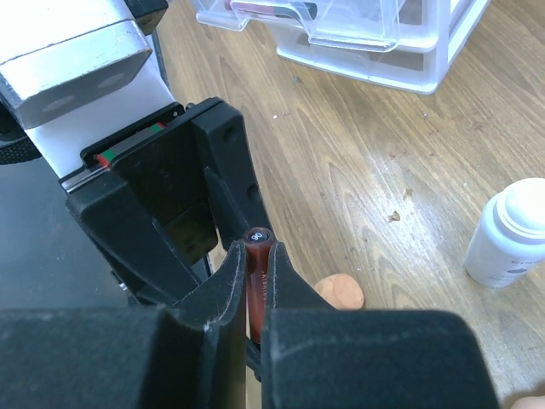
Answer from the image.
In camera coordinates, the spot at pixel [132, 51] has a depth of 9.9 cm.
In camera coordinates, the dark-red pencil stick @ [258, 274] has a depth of 13.3 cm.
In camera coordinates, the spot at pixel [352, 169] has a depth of 38.2 cm.
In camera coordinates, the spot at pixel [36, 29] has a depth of 8.5 cm.
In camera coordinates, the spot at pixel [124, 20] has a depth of 9.5 cm.
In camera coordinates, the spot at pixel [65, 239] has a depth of 53.8 cm.
